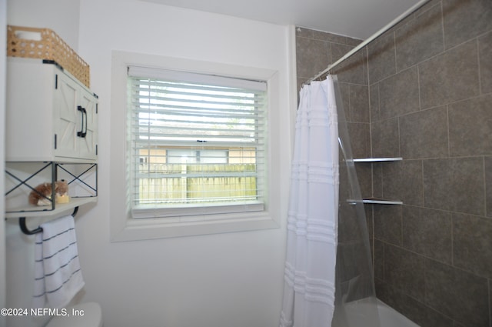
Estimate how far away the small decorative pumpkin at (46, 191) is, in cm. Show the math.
Edge pixels: (28, 197), (68, 189)
Real size: about 15.6 cm
Size in pixels = sqrt((68 - 28)^2 + (197 - 189)^2) = 41 px
Focal length: about 200 px
Distance = focal length * real size / size in pixels = 200 * 15.6 / 41 = 76.1 cm
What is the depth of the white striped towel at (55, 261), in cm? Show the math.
Edge pixels: (63, 217), (58, 308)
Real size: about 36.1 cm
Size in pixels = sqrt((63 - 58)^2 + (308 - 217)^2) = 91 px
Distance = focal length * real size / size in pixels = 200 * 36.1 / 91 = 79.3 cm
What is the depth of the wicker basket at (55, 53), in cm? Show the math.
Edge pixels: (6, 34), (89, 66)
Real size: about 31.8 cm
Size in pixels = sqrt((89 - 6)^2 + (66 - 34)^2) = 89 px
Distance = focal length * real size / size in pixels = 200 * 31.8 / 89 = 71.5 cm
